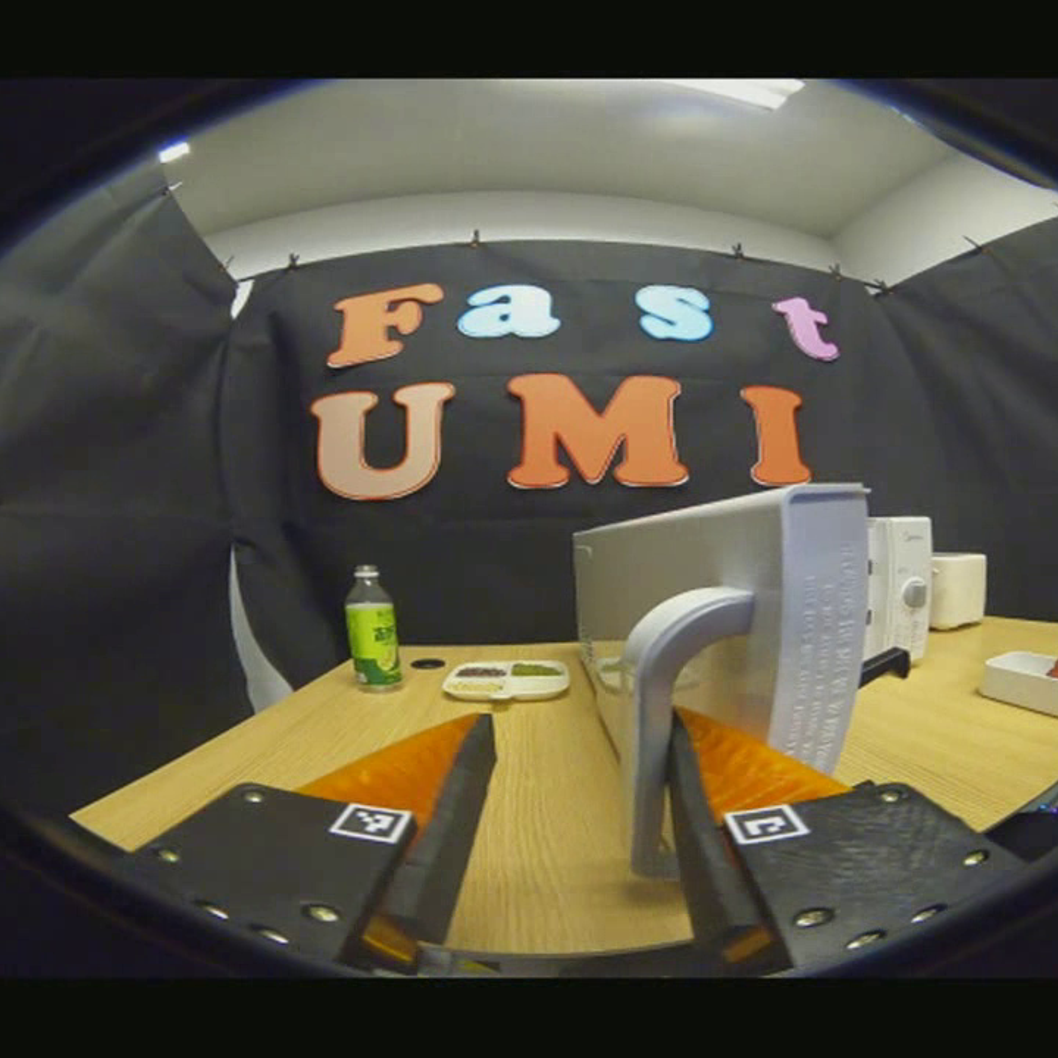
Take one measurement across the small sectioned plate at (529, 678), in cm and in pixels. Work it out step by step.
Actual size ≈ 17.2 cm
Opposite edges: (444, 679), (569, 679)
Apparent size = 569 - 444 = 125 px
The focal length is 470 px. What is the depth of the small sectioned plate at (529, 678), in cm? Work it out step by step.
Distance = focal length * actual size / apparent size = 470 * 17.2 / 125 = 64.7 cm
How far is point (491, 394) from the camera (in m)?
1.009
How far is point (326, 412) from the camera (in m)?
0.984
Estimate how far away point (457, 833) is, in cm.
8.9
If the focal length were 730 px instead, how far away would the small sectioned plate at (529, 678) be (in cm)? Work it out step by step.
Distance = focal length * actual size / apparent size = 730 * 17.2 / 125 = 100.4 cm
